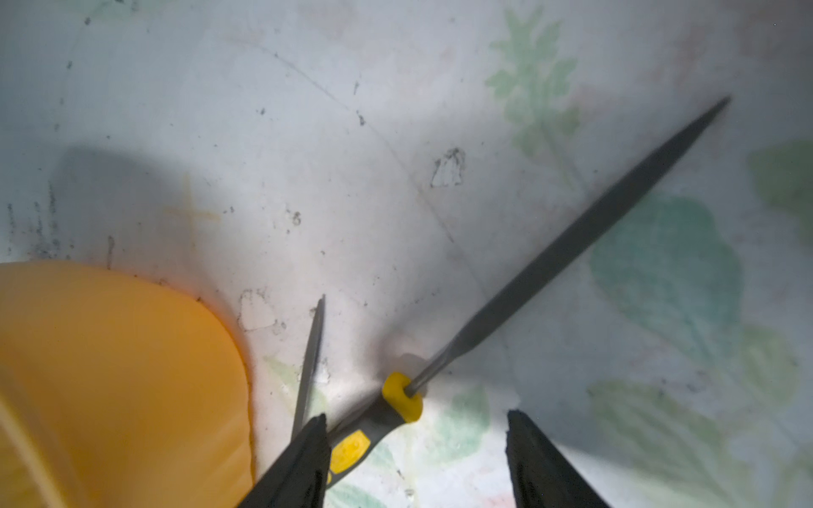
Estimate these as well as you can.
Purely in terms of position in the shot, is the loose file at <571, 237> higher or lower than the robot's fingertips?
higher

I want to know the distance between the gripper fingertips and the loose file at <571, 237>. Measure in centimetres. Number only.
7.5

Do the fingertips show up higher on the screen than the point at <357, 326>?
no

